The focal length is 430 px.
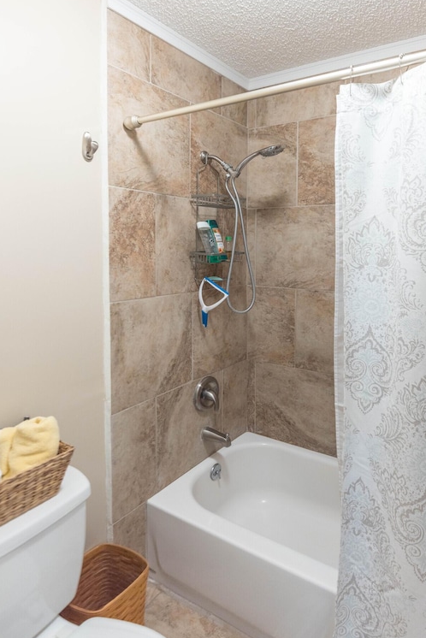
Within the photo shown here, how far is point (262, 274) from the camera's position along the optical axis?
2.33m

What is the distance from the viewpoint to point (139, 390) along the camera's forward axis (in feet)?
5.69

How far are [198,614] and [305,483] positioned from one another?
81 centimetres

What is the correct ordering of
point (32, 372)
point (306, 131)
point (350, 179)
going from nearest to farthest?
point (350, 179) < point (32, 372) < point (306, 131)

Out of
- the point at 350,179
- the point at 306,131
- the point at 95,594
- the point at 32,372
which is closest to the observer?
the point at 350,179

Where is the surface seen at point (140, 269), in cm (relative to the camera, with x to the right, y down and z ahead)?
(-28, -19, 168)

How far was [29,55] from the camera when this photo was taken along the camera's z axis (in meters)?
1.25

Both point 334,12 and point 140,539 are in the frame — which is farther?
point 140,539

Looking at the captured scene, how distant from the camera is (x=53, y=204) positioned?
1359 mm

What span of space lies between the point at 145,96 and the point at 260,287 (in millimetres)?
1129

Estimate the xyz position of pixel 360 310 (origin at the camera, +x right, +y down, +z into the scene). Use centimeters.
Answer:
(41, -3, 116)

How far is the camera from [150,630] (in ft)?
3.73

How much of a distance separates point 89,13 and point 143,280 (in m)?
0.93

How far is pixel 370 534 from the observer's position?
1227mm

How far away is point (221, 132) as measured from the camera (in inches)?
80.9

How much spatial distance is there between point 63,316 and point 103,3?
42.7 inches

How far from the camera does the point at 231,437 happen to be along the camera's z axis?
7.82ft

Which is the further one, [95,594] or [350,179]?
[95,594]

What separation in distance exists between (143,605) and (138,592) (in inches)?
3.1

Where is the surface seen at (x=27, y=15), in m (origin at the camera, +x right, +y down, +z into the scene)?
(-0.54, -0.89, 1.23)

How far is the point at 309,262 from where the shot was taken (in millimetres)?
2160

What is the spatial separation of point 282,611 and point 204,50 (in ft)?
7.36

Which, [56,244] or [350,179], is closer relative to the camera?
[350,179]
